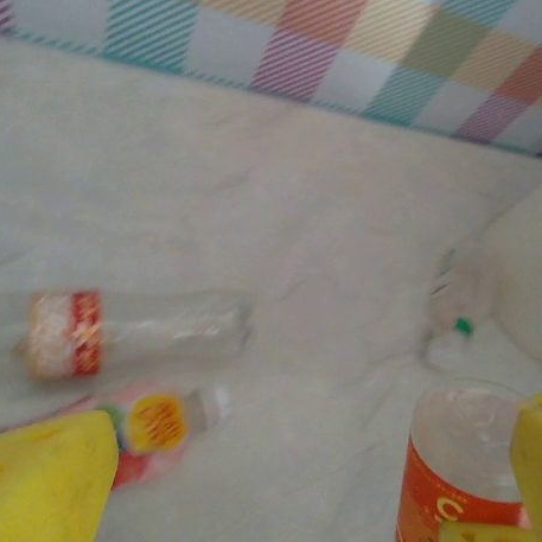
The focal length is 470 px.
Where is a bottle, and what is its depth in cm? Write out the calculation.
Position in the image: (68, 331)
Opposite edges: (94, 289), (94, 374)
Size in pixels = 374 - 289 = 85 px
Physical size ≈ 6.0 cm
Distance = focal length × physical size / size in pixels = 470 × 6.0 / 85 = 33.2 cm
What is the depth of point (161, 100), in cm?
51.4
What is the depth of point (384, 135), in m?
0.66
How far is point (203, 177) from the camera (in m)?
0.49
